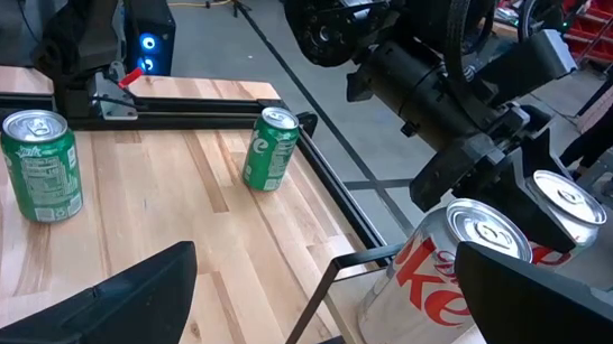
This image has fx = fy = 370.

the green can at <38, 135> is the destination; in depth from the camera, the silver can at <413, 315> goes farther
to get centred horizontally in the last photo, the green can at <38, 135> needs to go right.
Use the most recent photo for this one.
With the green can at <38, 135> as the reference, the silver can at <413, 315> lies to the right in the picture.
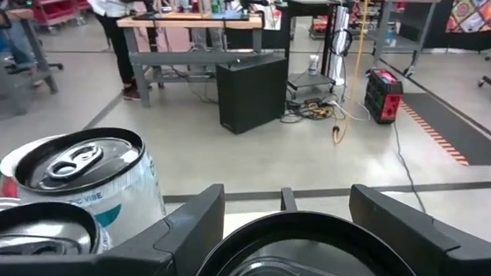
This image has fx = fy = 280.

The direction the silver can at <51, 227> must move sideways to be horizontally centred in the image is right.
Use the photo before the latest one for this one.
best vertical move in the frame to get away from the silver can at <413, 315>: up
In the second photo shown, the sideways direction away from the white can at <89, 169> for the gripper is right.
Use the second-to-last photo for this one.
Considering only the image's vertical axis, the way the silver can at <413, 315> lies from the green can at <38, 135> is down.
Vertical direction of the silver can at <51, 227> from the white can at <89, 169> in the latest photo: down
